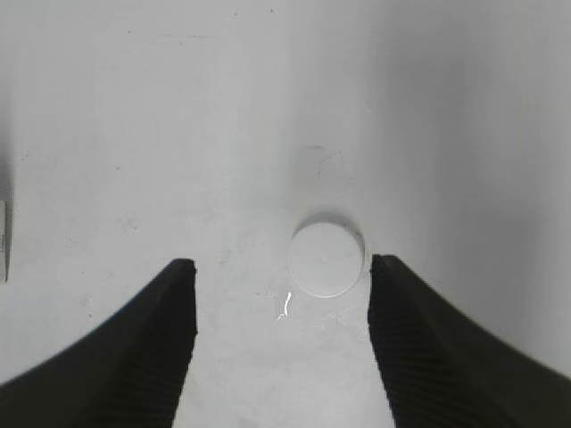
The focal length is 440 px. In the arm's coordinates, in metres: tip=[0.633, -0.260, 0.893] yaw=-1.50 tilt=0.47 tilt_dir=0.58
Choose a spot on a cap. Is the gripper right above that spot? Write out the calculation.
Cap: at (327, 259)
Going straight down, the gripper lands at: (329, 243)
Error right in the image ~ -0.001 m
Error up in the image ~ -0.008 m
Image right, in the arm's axes = (cos(yaw), sin(yaw)) = (cos(-1.50), sin(-1.50)) = (0.071, -0.997)
Image up, in the arm's axes = (-sin(yaw), cos(yaw)) = (0.997, 0.071)
Move = error right * image right + error up * image up = -0.001 * (0.071, -0.997) + (-0.008) * (0.997, 0.071) = (-0.008, 0.000) m
Target = tip + move = (0.633, -0.260) + (-0.008, 0.000) = (0.625, -0.260) m
Length of the move = sqrt((-0.008)**2 + 0.000**2) = 0.008 m
Lined up (within 0.02 m)? 0.008 < 0.02, so yes
